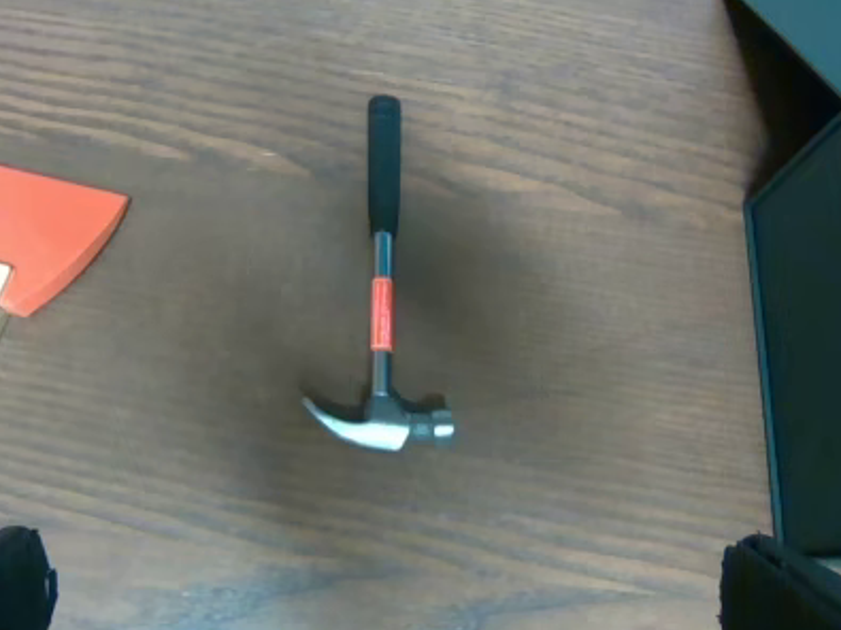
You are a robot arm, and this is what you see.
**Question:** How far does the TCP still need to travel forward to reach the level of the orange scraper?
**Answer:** 0.233 m.

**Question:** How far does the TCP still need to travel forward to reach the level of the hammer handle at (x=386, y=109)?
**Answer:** 0.300 m.

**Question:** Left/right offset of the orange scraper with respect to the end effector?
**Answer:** 0.174 m left.

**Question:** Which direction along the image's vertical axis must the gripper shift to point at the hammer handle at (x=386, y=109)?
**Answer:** Up.

